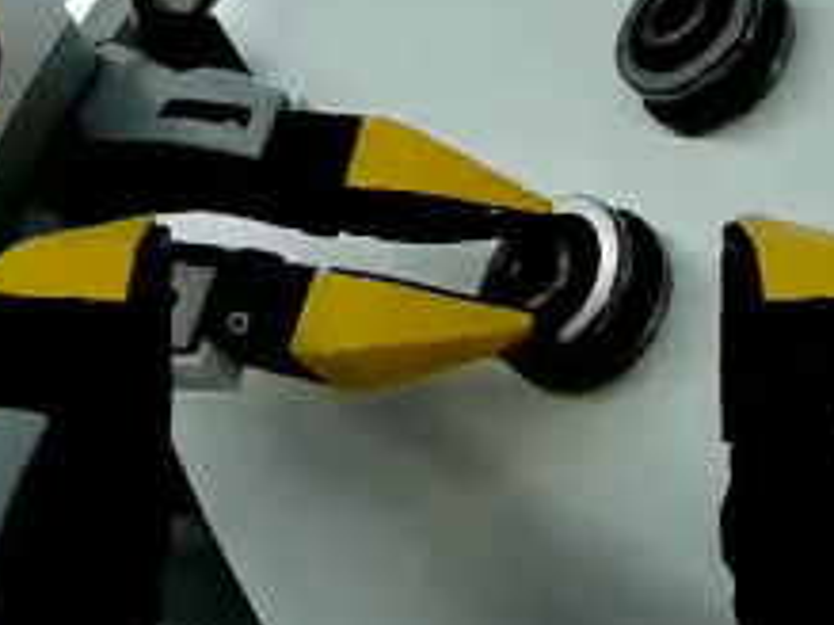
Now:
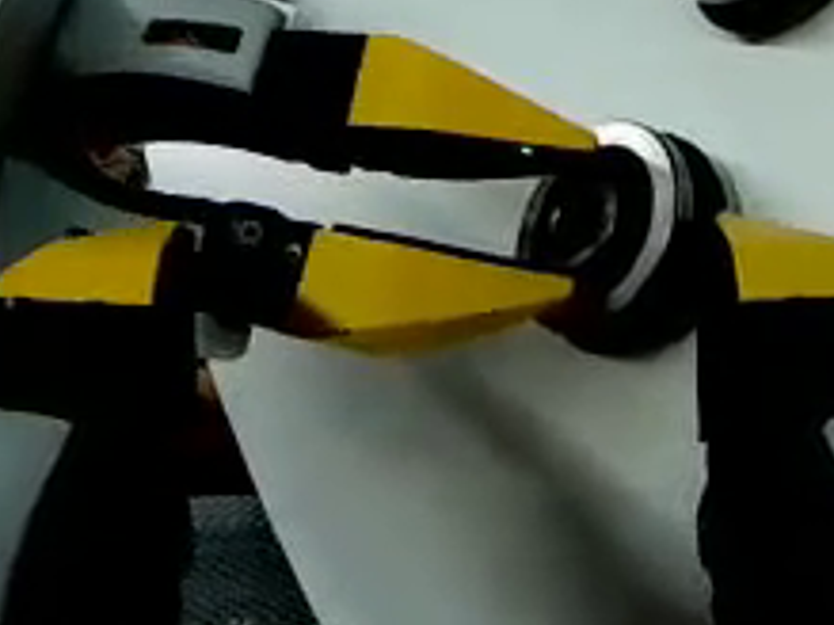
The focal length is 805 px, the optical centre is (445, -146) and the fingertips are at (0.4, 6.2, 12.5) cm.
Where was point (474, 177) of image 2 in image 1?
[443, 241]
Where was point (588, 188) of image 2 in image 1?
[545, 245]
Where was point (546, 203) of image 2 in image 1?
[506, 259]
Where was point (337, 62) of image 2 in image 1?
[335, 138]
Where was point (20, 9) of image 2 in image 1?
[56, 76]
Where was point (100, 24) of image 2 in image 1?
[123, 98]
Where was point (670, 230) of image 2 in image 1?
[611, 283]
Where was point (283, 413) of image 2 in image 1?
[244, 456]
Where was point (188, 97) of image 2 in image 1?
[201, 165]
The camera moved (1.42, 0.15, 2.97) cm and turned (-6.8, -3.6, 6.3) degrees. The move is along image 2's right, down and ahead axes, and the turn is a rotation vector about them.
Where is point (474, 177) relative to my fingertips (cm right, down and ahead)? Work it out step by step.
Same point in image 1: (443, 241)
Lens distortion: too large to triangulate
Depth ≈ 14.7 cm
Right of the camera ≈ 0.5 cm
Down from the camera ≈ 6.2 cm
Offset = (right, down, depth) − fingertips = (0.5, 6.2, 14.7) − (0.4, 6.2, 12.5) = (0.1, 0.0, 2.2) cm
Between the fingers? no
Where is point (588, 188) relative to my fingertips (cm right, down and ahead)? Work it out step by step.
Same point in image 1: (545, 245)
Lens distortion: too large to triangulate
Depth ≈ 13.4 cm
Right of the camera ≈ 2.6 cm
Down from the camera ≈ 6.0 cm
Offset = (right, down, depth) − fingertips = (2.6, 6.0, 13.4) − (0.4, 6.2, 12.5) = (2.2, -0.2, 0.9) cm
Between the fingers? maybe
